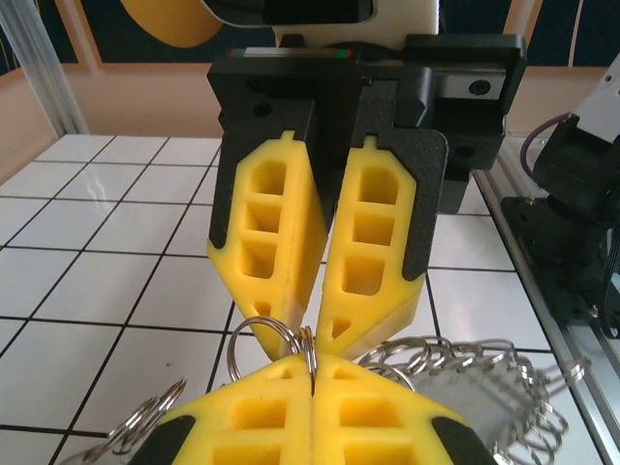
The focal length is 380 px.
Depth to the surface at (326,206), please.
Around 14.6 cm.
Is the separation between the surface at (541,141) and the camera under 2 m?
Yep.
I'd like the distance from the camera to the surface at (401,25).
Around 11.4 cm.
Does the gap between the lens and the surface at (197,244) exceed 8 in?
Yep.
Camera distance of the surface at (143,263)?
Around 43.5 cm.
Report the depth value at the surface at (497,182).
Around 55.1 cm.
